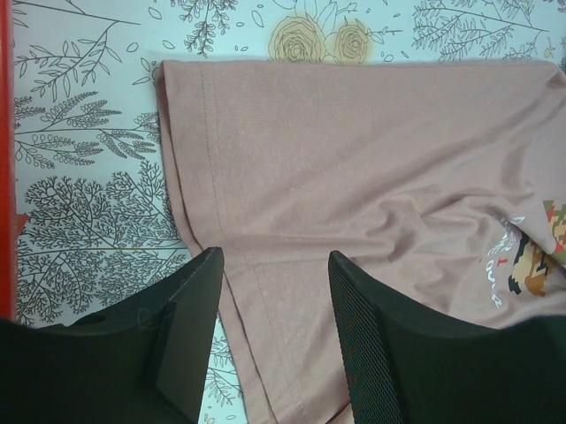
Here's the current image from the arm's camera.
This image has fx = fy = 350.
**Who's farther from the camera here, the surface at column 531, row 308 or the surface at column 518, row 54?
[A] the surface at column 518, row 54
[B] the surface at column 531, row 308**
B

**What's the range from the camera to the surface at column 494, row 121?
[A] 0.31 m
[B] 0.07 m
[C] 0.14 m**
A

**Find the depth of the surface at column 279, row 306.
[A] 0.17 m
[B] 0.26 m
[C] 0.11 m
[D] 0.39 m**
B

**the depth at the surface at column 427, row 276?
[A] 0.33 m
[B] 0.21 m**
A

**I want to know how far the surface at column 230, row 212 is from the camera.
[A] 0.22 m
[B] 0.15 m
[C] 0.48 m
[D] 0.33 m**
A

